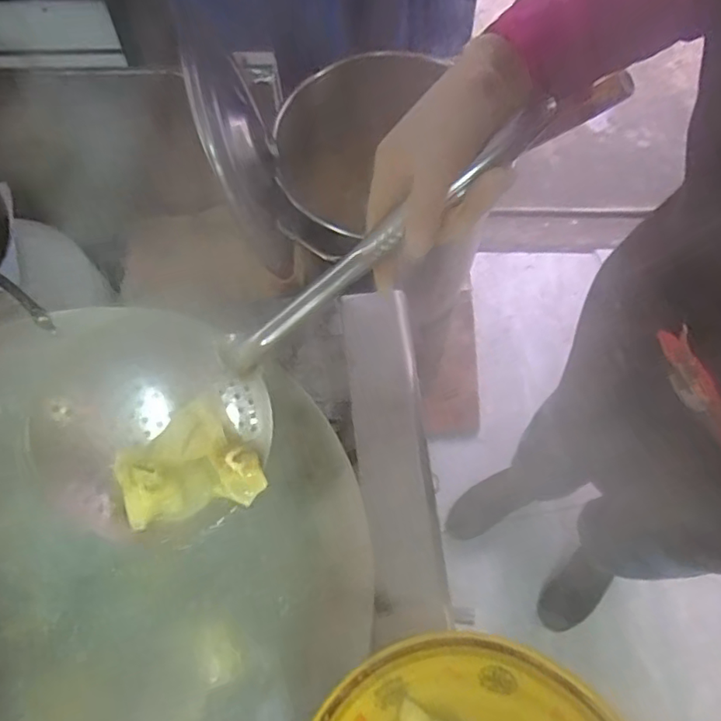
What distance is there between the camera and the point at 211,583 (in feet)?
1.560

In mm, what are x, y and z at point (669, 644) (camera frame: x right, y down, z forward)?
(583, 536, 1064)

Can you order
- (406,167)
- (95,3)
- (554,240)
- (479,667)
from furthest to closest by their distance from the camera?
1. (554,240)
2. (95,3)
3. (406,167)
4. (479,667)

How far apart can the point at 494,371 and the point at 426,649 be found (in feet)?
3.522

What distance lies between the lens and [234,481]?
0.442m

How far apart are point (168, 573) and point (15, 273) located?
22.97 inches

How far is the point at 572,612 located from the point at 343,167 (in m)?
0.949

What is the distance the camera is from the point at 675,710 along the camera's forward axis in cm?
101.8

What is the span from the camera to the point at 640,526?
84.5 centimetres

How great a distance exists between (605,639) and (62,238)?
4.095ft

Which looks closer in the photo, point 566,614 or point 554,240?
point 566,614

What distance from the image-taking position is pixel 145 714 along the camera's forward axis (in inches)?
17.24

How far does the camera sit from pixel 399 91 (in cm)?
88.4

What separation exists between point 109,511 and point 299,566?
15.8cm

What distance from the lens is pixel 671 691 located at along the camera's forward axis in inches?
40.60

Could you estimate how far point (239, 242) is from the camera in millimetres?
1084

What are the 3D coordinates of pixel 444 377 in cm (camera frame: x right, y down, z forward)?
(19.7, 4.1, 131.5)

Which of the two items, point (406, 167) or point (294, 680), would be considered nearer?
point (406, 167)

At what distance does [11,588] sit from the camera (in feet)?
1.456

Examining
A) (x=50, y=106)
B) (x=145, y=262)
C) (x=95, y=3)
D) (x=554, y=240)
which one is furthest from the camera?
(x=554, y=240)

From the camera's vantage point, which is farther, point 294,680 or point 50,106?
point 50,106

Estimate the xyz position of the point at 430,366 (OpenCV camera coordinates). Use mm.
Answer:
(163, 14, 1321)

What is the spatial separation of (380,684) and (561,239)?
1360mm
